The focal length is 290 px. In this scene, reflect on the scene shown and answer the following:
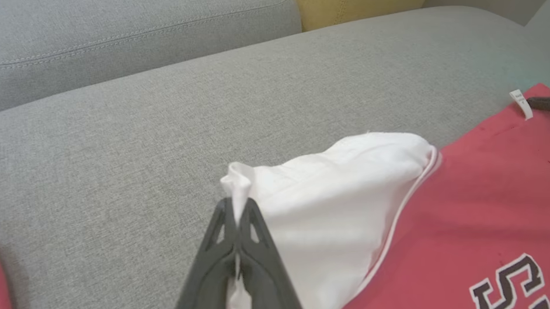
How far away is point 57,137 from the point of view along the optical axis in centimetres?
20.5

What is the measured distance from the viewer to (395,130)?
0.867 ft

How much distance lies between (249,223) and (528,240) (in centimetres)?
22.9

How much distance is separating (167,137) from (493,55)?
0.432m

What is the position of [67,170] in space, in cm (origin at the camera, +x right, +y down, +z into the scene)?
(-14.6, 1.0, 18.3)

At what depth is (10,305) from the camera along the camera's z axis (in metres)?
0.117

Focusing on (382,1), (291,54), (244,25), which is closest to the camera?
(291,54)

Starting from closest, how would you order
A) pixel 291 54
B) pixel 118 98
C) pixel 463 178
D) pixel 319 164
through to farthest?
pixel 319 164 < pixel 463 178 < pixel 118 98 < pixel 291 54

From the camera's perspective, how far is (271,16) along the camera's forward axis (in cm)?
52.2

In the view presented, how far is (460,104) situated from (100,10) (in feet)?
1.487

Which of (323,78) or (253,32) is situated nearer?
(323,78)

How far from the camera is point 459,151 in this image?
0.251 m

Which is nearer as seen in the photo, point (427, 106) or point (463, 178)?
point (463, 178)

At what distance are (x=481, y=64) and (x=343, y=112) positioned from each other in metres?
0.234

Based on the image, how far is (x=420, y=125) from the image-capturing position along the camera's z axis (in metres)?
0.275

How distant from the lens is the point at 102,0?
0.388 metres

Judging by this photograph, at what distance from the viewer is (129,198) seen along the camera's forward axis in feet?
0.578

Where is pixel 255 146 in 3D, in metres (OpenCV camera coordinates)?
(-0.016, -0.006, 0.225)

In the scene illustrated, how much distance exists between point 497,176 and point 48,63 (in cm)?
48.2

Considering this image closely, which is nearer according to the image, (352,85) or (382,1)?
(352,85)

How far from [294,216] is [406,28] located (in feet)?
1.357

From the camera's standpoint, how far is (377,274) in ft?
0.571

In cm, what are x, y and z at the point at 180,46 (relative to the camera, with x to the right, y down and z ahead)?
(-14.3, -16.2, 42.9)
